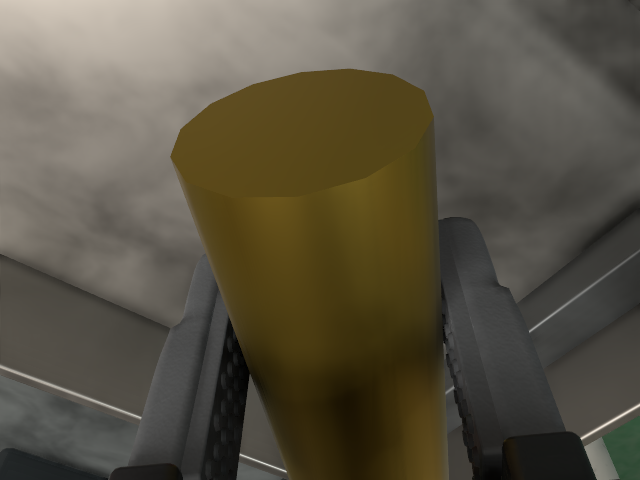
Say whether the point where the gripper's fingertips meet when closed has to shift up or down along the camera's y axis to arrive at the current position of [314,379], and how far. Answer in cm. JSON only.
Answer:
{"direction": "down", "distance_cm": 1.8}

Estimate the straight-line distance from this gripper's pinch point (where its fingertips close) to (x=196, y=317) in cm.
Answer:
3.6

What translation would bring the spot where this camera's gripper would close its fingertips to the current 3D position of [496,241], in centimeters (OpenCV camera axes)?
(8.7, -0.4, 16.5)

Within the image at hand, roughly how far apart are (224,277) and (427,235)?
32mm

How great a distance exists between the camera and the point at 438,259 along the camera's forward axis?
97mm

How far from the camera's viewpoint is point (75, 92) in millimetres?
246

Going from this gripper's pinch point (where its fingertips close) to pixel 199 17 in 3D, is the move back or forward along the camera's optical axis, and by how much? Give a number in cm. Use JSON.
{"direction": "forward", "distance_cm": 9.6}

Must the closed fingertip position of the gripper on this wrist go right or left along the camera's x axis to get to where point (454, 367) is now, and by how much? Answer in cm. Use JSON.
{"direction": "right", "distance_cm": 1.9}

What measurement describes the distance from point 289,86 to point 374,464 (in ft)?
0.24

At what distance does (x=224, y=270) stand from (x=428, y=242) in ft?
0.10

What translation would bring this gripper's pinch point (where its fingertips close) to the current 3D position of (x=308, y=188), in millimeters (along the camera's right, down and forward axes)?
(-6, -11, -58)

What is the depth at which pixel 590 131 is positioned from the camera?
0.840ft

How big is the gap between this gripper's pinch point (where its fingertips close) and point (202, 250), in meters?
0.18

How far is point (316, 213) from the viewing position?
2.89 inches

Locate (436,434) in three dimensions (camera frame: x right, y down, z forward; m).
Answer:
(0.024, 0.040, 0.119)

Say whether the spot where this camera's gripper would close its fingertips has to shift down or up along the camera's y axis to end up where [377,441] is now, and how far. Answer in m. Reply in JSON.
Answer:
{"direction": "down", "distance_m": 0.033}

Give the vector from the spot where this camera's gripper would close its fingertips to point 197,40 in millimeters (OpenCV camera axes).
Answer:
(-54, -85, 101)

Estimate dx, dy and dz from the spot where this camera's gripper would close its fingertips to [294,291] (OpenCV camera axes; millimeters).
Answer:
(-8, 3, -48)

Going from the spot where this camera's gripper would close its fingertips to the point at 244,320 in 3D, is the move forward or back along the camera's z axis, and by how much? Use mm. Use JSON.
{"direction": "back", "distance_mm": 37}

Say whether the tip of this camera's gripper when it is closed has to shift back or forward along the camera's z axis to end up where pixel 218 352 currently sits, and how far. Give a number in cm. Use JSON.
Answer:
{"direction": "back", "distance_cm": 2.7}
